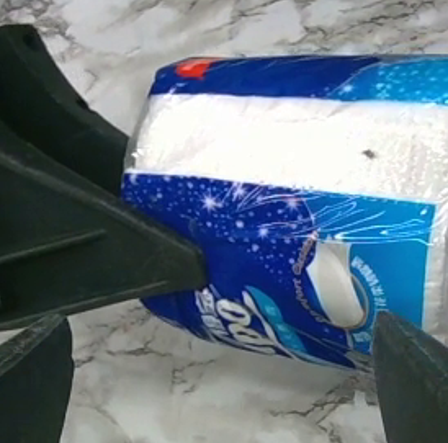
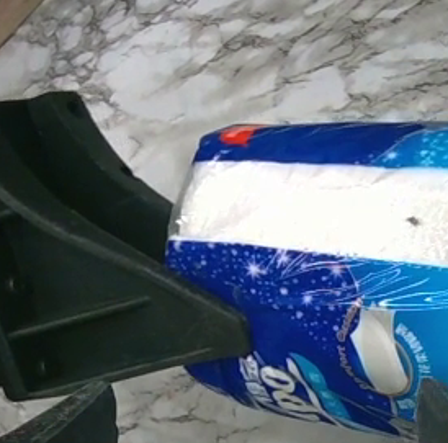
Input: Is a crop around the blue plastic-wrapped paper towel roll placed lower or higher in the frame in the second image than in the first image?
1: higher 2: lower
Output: 2
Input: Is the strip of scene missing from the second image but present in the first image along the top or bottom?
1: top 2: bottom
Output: 2
